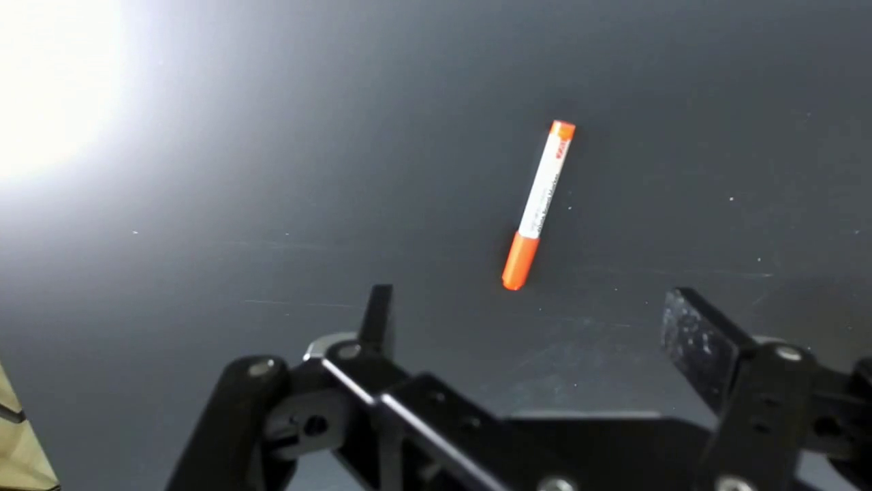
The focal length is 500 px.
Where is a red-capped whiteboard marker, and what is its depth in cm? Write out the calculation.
Position in the image: (540, 198)
Endpoints: (509, 290), (566, 121)
Size in the image = sqrt((566 - 509)**2 + (290 - 121)**2) = 178 px
Real size ~ 14.5 cm
Depth = focal length * real size / size in the image = 500 * 14.5 / 178 = 40.7 cm
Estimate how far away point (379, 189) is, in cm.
40.8
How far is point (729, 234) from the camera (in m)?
0.396
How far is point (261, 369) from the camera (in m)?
0.105
